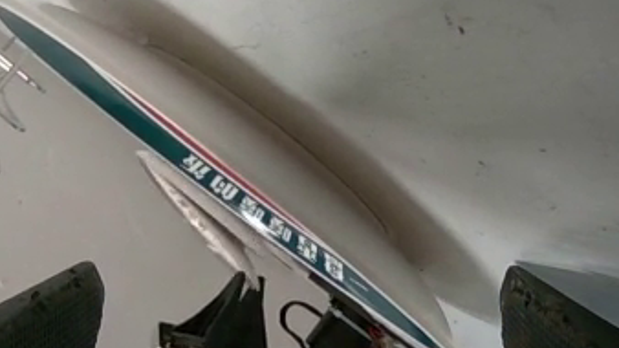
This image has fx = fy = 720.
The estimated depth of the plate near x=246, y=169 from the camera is one hundred forty-three millimetres.
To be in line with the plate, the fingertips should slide ten millimetres to the left.
